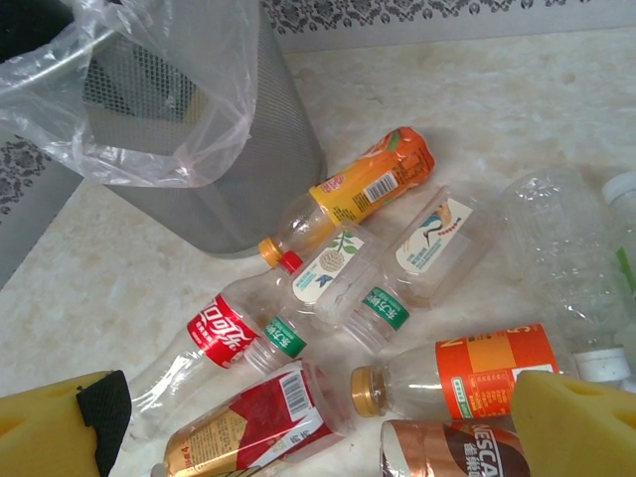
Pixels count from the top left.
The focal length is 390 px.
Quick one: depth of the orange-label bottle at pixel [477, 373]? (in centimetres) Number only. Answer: 27
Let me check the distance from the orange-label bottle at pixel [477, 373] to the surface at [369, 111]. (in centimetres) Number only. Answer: 37
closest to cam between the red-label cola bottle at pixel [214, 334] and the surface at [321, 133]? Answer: red-label cola bottle at pixel [214, 334]
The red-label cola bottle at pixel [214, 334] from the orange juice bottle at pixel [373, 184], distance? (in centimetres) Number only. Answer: 21
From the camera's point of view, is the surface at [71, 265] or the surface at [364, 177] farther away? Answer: surface at [71, 265]
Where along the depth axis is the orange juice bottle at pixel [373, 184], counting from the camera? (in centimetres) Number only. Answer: 39
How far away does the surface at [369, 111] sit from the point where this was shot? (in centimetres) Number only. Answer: 52
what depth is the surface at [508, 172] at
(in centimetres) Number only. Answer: 40
